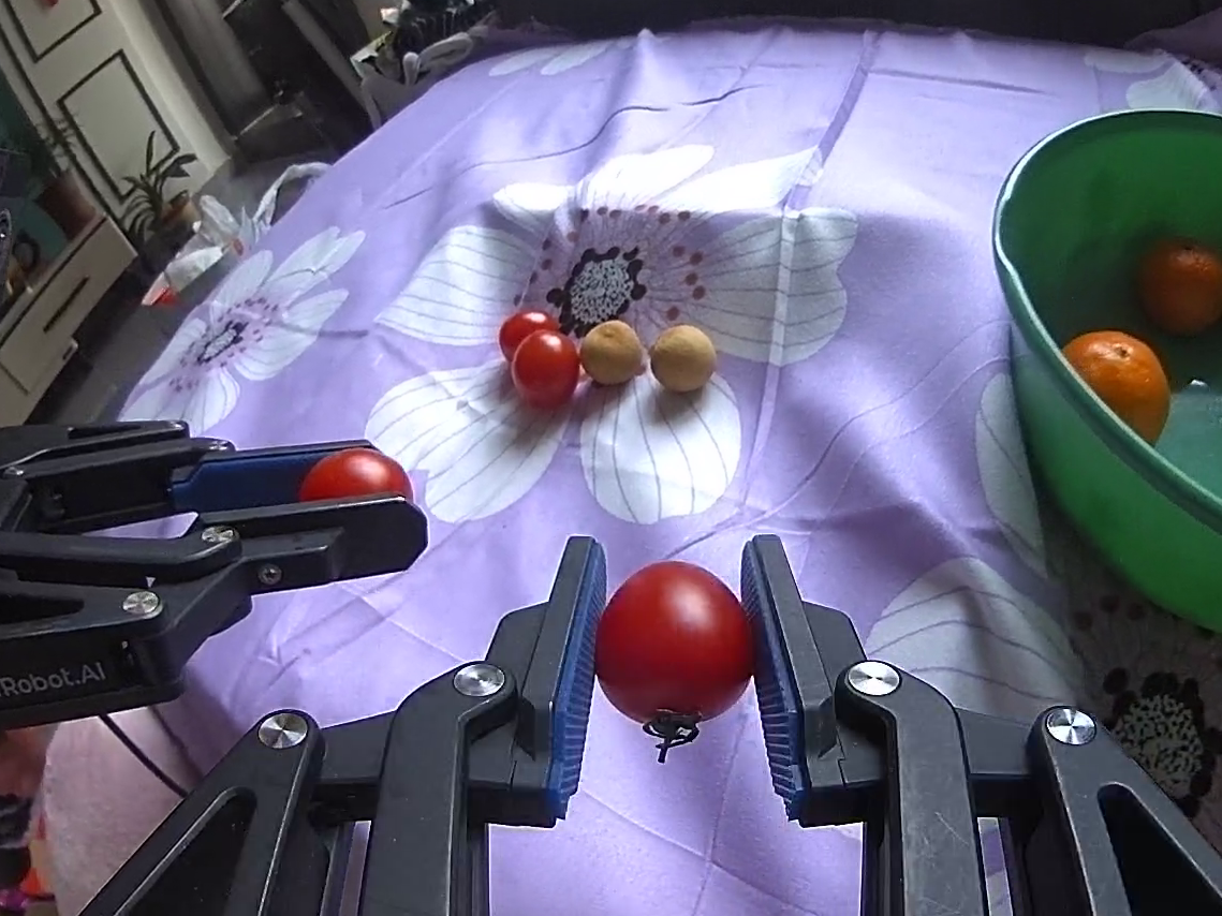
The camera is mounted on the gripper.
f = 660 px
If the fruit at x=1120, y=368 stays put and the tomato at x=548, y=363 is nudged sideways toward it, is the tomato at x=548, y=363 nudged left or right?
A: right B: left
Answer: A
For an observer way out past the tomato at x=548, y=363 and the fruit at x=1120, y=368, facing the camera, which would be the background object, the fruit at x=1120, y=368 or the tomato at x=548, y=363?
A: the fruit B: the tomato
Answer: A
Moving straight at a fixed speed, which of the tomato at x=548, y=363 or the fruit at x=1120, y=368 would take the camera fewer seconds to touch?
A: the tomato B: the fruit
Answer: B
For a person standing opposite the camera and facing it, which side of the tomato at x=548, y=363 is the fruit at x=1120, y=368 on from their point of view, left or right?
A: left B: right
Answer: A
